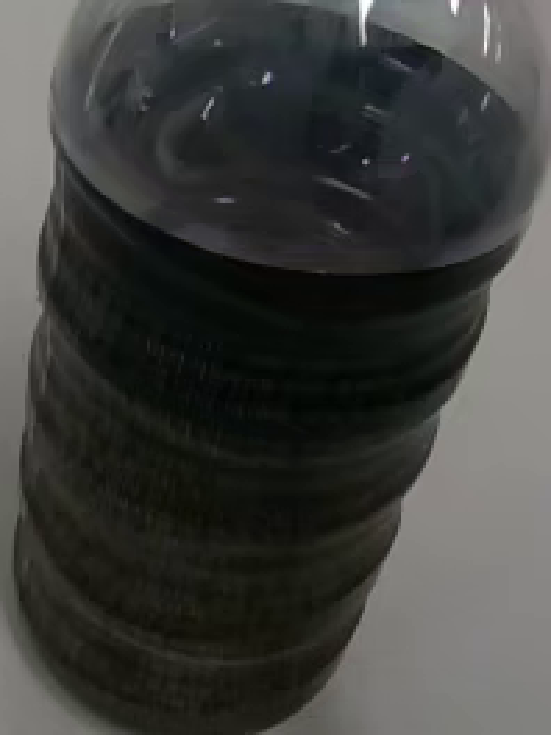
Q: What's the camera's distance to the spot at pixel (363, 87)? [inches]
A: 4.8
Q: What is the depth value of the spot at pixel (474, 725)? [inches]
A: 8.7
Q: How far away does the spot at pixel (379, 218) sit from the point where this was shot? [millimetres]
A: 126
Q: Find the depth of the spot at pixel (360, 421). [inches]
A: 5.8
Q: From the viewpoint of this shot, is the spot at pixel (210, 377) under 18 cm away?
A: Yes.
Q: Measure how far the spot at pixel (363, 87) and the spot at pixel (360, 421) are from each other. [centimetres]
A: 4.5
